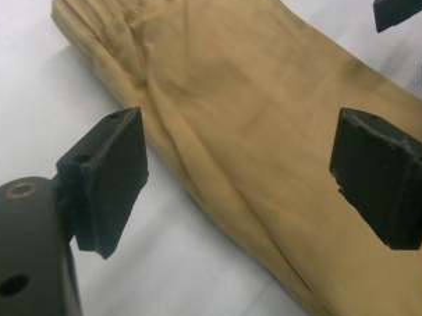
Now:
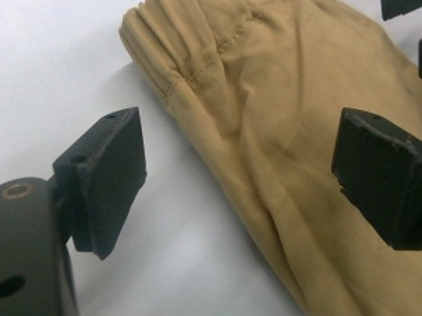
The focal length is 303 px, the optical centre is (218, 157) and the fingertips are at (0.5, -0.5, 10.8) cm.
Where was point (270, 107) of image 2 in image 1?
[165, 57]
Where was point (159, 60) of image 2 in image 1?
[81, 32]
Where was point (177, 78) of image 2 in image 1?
[96, 44]
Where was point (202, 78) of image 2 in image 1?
[116, 43]
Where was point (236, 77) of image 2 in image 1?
[140, 39]
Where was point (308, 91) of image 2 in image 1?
[193, 41]
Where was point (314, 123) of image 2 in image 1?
[200, 65]
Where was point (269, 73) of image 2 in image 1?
[162, 31]
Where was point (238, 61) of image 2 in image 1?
[140, 26]
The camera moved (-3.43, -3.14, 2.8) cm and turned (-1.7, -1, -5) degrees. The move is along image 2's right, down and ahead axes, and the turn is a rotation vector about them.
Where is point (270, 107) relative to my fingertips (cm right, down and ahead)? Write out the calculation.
Same point in image 1: (165, 57)
Lens distortion: small
Corrected for the turn = (165, 57) rotated by (1.7, 1, 5) degrees = (179, 43)
Disparity in x = 179 - 270 = -91 px
Pixels from centre = 179 - 218 = -39 px
Depth = (focal length * move right - pixels from centre * move ahead) / disparity = (303 * (-3.43) - (-39) * 2.8) / (-91) = (-1039.29 - (-109.2)) / (-91) = -930.09 / (-91) = 10.2 cm
Right of the camera = (x - centre x) * depth / focal length = (270 - 218) * 10.2 / 303 = 1.8 cm
Down from the camera = (y - centre y) * depth / focal length = (107 - 157) * 10.2 / 303 = -1.7 cm
Offset = (right, down, depth) - fingertips = (1.8, -1.7, 10.2) - (0.5, -0.5, 10.8) = (1.3, -1.2, -0.6) cm
Between the fingers? maybe
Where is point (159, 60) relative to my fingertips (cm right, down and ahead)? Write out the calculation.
Same point in image 1: (81, 32)
Lens distortion: small
Corrected for the turn = (81, 32) rotated by (1.7, 1, 5) degrees = (97, 11)
Disparity in x = 97 - 159 = -62 px
Pixels from centre = 97 - 218 = -121 px
Depth = (focal length * move right - pixels from centre * move ahead) / disparity = (303 * (-3.43) - (-121) * 2.8) / (-62) = (-1039.29 - (-338.8)) / (-62) = -700.49 / (-62) = 11.3 cm
Right of the camera = (x - centre x) * depth / focal length = (159 - 218) * 11.3 / 303 = -2.2 cm
Down from the camera = (y - centre y) * depth / focal length = (60 - 157) * 11.3 / 303 = -3.6 cm
Offset = (right, down, depth) - fingertips = (-2.2, -3.6, 11.3) - (0.5, -0.5, 10.8) = (-2.7, -3.1, 0.5) cm
Between the fingers? no
